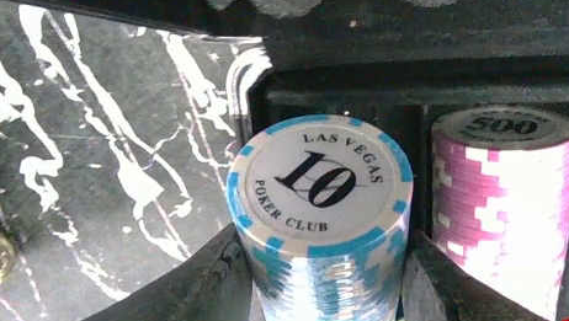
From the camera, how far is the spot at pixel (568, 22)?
Roughly 11.8 centimeters.
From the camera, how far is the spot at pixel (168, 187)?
Roughly 21.2 centimeters.
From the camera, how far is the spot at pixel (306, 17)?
Roughly 13.1 centimeters.
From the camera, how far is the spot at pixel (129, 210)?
Roughly 22.0 centimeters.
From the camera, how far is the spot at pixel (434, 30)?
Roughly 12.6 centimeters.
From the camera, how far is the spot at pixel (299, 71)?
Roughly 14.3 centimeters.
